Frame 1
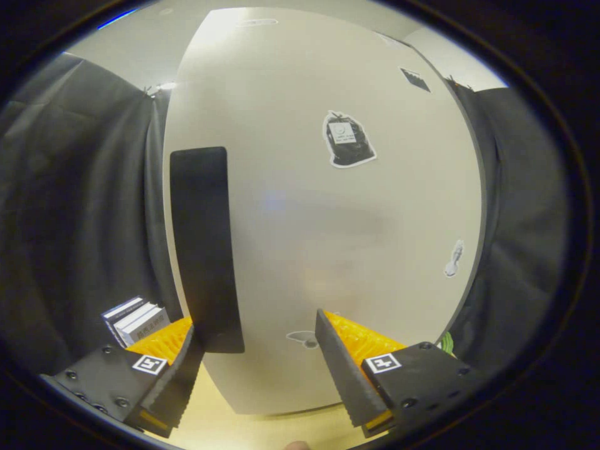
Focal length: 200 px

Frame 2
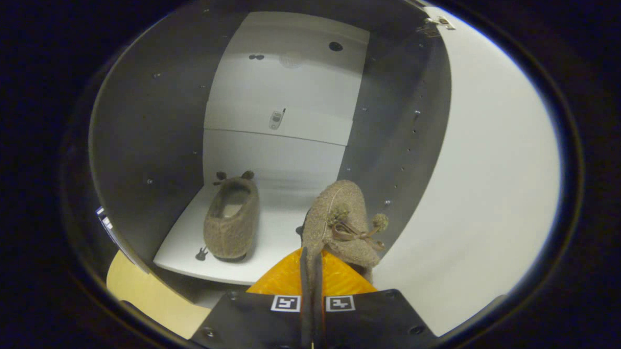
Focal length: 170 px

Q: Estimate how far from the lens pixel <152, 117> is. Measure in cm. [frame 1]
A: 56.9
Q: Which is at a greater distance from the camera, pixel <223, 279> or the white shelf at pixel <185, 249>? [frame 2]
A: white shelf at pixel <185, 249>
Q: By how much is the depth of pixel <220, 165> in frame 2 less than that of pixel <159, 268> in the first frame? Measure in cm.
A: 20.3
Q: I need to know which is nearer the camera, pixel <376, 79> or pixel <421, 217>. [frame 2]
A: pixel <421, 217>
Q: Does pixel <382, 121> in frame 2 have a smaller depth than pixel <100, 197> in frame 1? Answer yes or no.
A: yes
